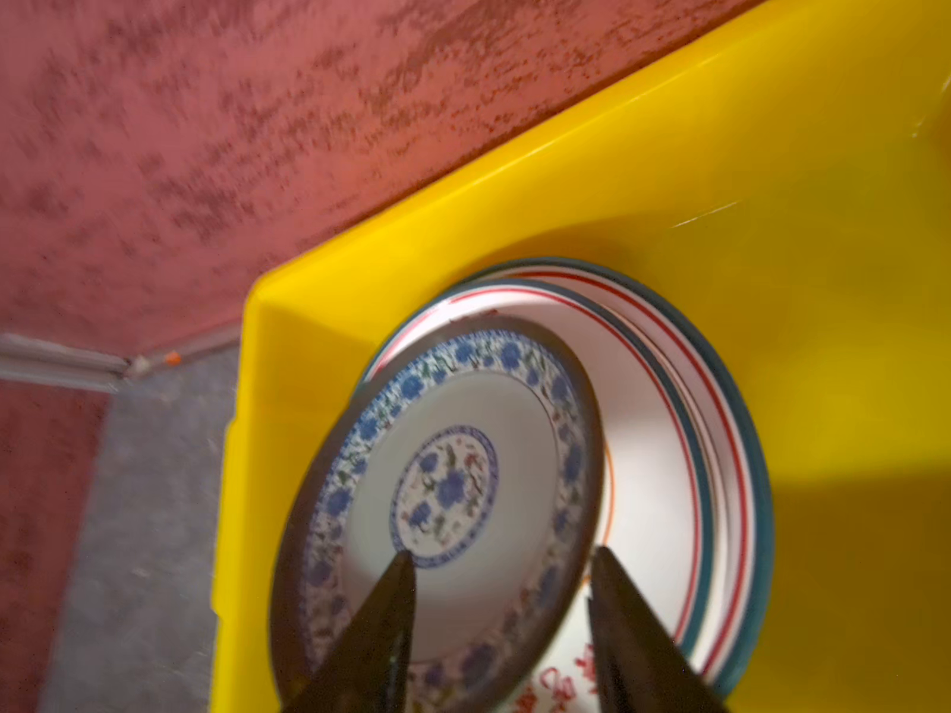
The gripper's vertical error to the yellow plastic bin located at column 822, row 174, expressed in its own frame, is 0.072 metres up.
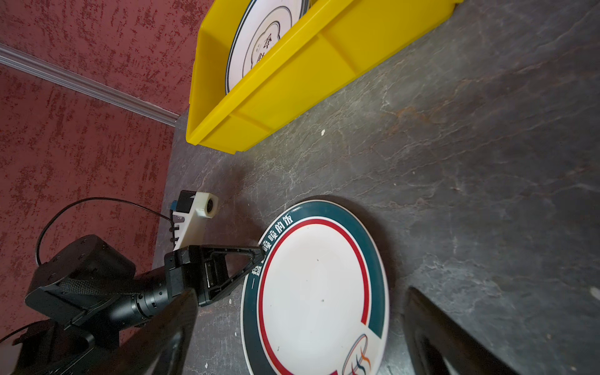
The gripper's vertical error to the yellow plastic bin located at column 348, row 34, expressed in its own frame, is 0.116 metres up.
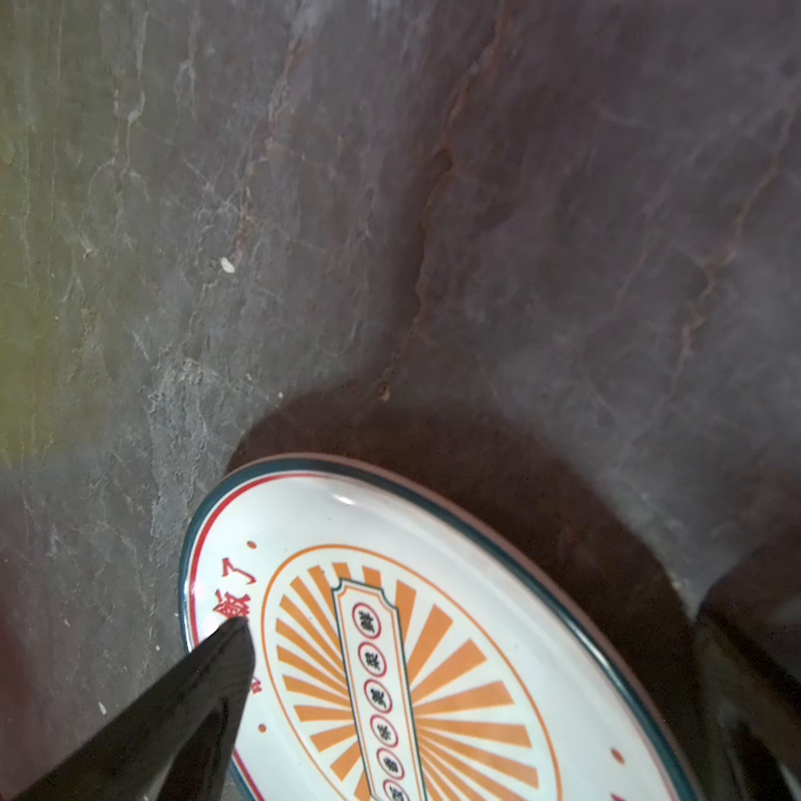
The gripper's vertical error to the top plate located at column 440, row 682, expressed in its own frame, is 0.031 metres down.
